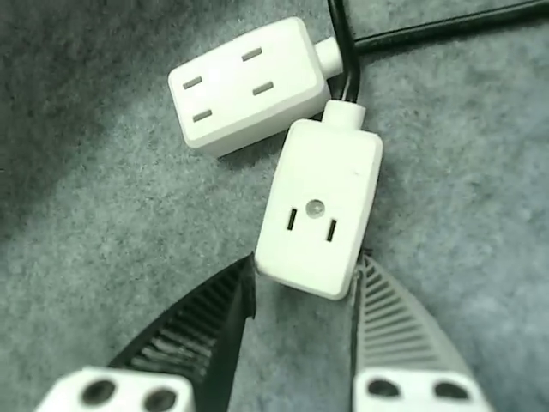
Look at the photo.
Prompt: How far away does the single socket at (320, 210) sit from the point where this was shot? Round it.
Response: About 11 cm.

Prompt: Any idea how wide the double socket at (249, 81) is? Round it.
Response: Close to 3 cm.

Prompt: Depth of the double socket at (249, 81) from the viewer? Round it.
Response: 12 cm.

